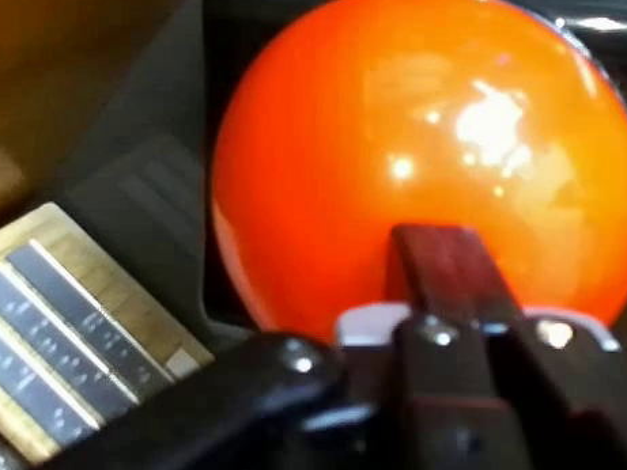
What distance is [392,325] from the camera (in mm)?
142

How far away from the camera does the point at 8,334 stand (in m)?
0.293

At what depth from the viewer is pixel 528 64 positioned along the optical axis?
17.9 cm

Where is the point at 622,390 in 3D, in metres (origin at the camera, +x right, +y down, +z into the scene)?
(0.035, 0.017, 0.115)

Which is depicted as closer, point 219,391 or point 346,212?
point 219,391

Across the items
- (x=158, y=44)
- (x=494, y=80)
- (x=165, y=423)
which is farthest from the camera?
(x=158, y=44)

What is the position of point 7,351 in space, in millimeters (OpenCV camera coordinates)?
(-89, 34, 289)

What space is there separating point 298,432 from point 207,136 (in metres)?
0.129

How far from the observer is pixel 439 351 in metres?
0.126

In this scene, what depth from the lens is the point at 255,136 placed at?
19.0cm

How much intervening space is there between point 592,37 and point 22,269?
0.640 feet

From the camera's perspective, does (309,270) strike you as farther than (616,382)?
Yes

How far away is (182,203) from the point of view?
335mm

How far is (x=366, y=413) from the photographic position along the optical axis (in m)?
0.123

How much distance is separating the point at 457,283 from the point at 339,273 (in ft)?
0.118

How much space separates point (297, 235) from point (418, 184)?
0.082ft

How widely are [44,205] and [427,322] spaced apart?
0.239 meters

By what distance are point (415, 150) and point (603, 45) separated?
0.166 feet

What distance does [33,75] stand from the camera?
245mm

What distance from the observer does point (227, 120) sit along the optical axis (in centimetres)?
20.3

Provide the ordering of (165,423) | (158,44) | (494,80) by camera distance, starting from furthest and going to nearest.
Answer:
1. (158,44)
2. (494,80)
3. (165,423)

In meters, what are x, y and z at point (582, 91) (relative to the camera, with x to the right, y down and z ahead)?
(0.048, -0.026, 0.182)
